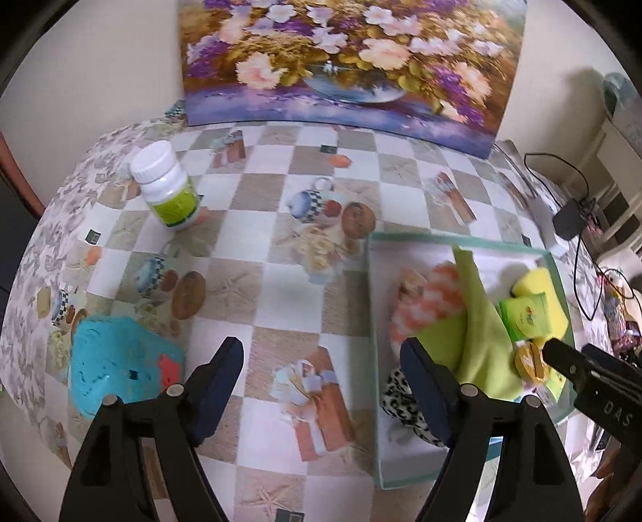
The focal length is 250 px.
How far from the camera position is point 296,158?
0.32 meters

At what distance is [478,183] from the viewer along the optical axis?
32.1 cm

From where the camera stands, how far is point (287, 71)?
295 millimetres

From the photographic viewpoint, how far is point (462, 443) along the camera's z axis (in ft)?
0.15

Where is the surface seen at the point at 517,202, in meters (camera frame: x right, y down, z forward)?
(0.346, -0.128, 0.316)

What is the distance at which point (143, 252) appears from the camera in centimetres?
24.6

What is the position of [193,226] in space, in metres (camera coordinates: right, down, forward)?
(-0.152, -0.060, 0.265)

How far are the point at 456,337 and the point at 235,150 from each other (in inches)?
14.69

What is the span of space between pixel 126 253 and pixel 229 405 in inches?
8.98

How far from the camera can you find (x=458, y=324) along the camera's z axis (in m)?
0.16

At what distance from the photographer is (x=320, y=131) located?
1.156ft

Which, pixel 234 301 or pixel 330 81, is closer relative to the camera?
pixel 234 301

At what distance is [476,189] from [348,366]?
32.8 centimetres

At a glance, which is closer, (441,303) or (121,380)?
(121,380)

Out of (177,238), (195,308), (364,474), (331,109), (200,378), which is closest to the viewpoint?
(200,378)

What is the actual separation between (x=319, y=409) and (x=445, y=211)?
27.8cm

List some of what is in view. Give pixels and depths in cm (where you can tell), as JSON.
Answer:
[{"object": "turquoise box", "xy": [116, 361], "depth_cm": 11.4}, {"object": "checkered tablecloth", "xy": [281, 225], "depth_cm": 26.8}, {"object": "teal tray", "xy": [371, 281]}]

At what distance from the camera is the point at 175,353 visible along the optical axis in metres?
0.18
